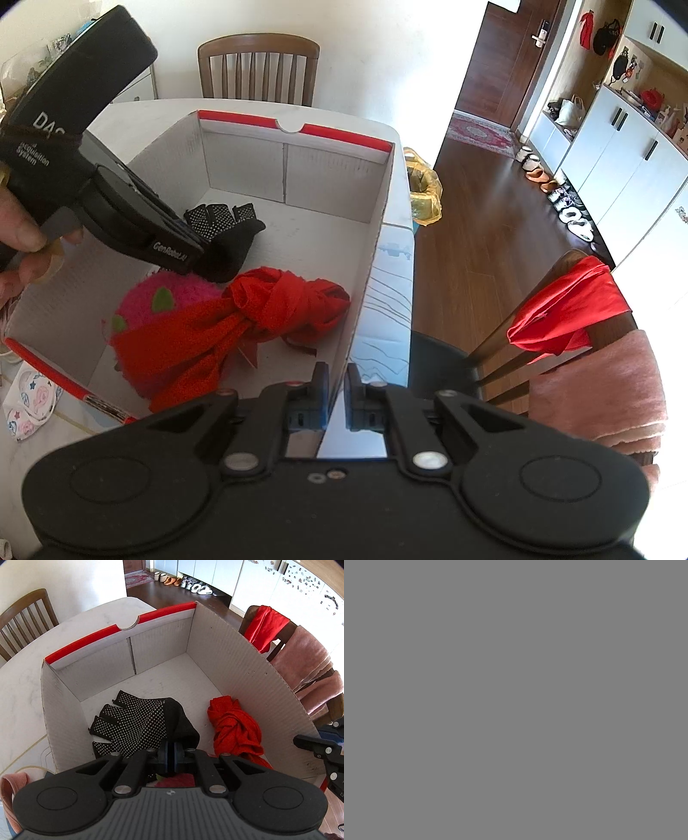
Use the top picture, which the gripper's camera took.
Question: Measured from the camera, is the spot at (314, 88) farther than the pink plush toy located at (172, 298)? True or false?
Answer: true

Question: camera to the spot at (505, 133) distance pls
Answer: That's 238.1 centimetres.

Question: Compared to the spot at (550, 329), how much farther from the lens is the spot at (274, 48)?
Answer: Approximately 46.8 centimetres.

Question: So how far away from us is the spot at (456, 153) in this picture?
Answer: Around 200.8 centimetres.

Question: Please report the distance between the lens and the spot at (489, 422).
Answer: Approximately 7.1 centimetres.

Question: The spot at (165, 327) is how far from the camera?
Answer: That's 18.2 centimetres.

